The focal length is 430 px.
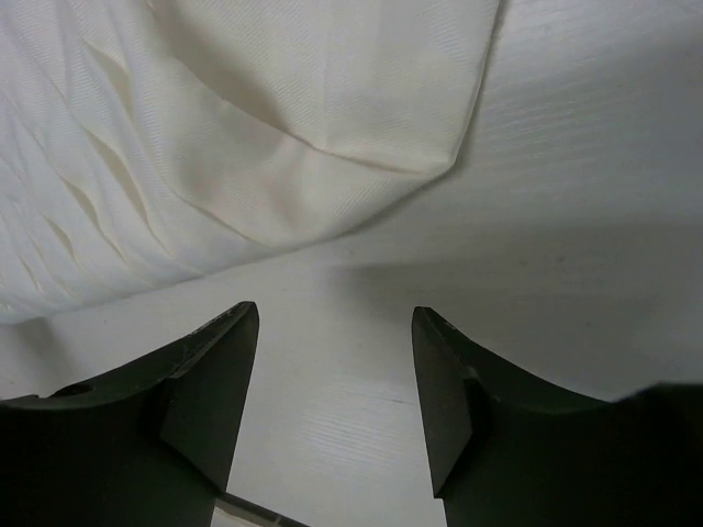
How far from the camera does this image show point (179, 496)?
8.5 centimetres

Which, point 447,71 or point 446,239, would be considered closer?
point 447,71

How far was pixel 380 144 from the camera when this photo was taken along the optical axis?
0.151 meters

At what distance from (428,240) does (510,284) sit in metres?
0.033

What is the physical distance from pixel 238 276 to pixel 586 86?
0.173 m

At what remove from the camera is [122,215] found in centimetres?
22.8

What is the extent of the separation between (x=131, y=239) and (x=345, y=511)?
0.744 feet

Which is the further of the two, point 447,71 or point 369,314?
point 369,314

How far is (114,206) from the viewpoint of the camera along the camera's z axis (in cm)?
22.9

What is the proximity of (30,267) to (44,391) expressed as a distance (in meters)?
0.250

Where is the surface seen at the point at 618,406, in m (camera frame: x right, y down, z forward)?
(0.026, 0.013, 0.042)

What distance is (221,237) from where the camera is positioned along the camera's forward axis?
0.202 metres

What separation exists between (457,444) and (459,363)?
0.016m

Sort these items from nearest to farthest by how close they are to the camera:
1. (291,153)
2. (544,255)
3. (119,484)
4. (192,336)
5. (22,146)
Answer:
1. (119,484)
2. (192,336)
3. (544,255)
4. (291,153)
5. (22,146)

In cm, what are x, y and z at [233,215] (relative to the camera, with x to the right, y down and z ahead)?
(-5.2, -2.4, 19.4)

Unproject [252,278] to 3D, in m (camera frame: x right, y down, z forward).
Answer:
(-0.051, 0.004, 0.223)

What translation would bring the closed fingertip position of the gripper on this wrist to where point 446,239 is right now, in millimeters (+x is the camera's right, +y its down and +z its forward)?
(41, -27, 7)

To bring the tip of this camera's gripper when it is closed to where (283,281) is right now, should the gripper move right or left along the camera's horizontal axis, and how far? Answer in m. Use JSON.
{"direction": "left", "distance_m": 0.026}

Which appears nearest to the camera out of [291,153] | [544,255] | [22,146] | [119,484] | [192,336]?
[119,484]

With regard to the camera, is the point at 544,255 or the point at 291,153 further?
the point at 291,153

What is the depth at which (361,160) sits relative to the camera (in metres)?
0.159

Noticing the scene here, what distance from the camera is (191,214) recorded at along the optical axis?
0.194 meters

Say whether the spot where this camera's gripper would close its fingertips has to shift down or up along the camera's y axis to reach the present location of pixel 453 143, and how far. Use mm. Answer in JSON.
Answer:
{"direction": "up", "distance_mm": 57}

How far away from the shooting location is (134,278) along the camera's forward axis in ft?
0.880

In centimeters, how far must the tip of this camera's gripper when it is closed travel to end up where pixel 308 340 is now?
8.1

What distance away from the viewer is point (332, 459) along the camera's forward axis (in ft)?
0.895

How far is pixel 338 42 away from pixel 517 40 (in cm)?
5.5
